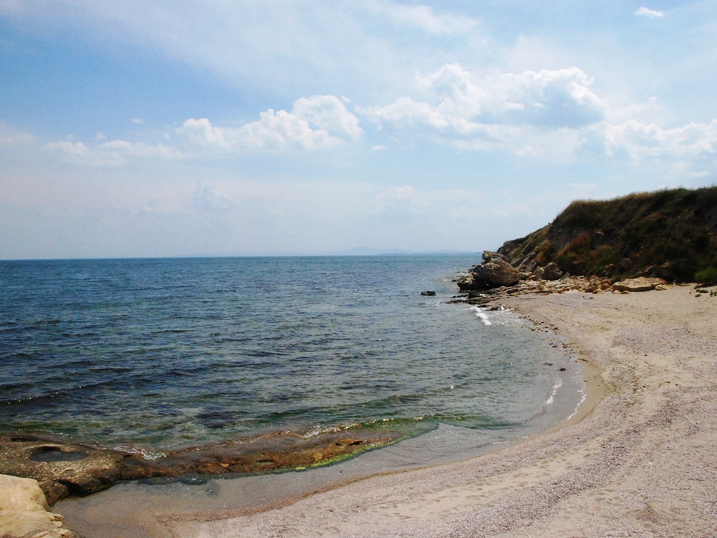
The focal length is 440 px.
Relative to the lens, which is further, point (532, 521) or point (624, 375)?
point (624, 375)

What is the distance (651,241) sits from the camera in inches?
1451

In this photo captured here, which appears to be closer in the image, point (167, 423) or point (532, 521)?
point (532, 521)

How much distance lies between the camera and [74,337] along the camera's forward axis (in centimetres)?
2628

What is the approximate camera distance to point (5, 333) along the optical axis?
27410 millimetres

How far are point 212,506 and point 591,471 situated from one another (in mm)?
7503

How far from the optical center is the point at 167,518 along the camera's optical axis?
830cm

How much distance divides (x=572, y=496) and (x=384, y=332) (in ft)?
67.0

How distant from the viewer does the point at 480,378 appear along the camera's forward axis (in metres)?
17.5

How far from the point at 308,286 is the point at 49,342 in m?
44.2

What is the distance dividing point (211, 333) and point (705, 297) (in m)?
28.9

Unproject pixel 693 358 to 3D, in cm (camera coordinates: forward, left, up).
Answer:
(1514, -1151, -309)

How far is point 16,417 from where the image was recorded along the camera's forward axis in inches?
544

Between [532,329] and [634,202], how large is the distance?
26445 millimetres

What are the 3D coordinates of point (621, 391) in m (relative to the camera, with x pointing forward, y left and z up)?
(13.68, -8.18, -3.83)

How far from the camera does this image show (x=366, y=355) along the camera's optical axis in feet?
71.8

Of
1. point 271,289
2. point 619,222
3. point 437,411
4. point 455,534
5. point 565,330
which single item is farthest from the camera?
point 271,289

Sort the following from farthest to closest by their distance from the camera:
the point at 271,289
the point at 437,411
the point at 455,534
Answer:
1. the point at 271,289
2. the point at 437,411
3. the point at 455,534

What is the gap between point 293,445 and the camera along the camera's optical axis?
1180 cm

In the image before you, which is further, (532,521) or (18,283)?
(18,283)

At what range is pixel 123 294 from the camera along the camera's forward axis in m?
53.5

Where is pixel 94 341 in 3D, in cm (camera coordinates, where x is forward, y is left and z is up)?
(2529, 1528, -421)

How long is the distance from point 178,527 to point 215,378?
1049cm
